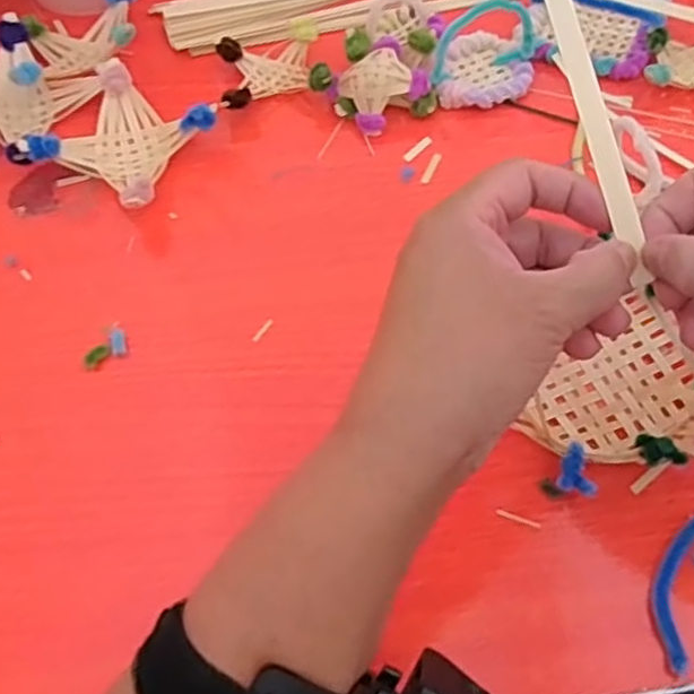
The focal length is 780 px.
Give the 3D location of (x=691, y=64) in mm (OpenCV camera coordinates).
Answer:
(234, -191, 488)

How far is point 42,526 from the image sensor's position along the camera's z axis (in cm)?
38.3

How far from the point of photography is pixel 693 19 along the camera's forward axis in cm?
49.3

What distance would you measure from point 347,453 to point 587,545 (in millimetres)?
159

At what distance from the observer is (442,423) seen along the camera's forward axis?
238 millimetres

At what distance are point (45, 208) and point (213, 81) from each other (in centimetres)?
13.5

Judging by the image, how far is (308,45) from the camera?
0.513 meters

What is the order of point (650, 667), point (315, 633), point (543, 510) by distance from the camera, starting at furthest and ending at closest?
point (543, 510)
point (650, 667)
point (315, 633)

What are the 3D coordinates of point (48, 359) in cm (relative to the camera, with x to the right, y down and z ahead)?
(-15.3, 0.5, 42.5)

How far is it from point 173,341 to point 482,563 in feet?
0.633

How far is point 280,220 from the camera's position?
46.0 cm

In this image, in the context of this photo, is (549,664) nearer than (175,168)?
Yes

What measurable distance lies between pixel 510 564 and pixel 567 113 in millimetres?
283

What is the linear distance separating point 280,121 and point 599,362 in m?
0.262

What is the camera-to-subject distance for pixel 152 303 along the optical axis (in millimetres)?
439

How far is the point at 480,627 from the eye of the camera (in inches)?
13.41

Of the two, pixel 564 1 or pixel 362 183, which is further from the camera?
pixel 362 183

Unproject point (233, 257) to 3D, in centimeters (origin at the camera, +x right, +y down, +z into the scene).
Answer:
(-6.4, -5.2, 45.1)

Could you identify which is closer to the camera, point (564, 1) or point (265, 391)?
point (564, 1)

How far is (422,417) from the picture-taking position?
0.238m

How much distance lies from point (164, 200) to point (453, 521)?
0.257 metres

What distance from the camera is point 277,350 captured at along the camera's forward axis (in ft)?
1.347

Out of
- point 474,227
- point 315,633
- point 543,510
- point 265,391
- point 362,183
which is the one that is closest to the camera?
point 315,633
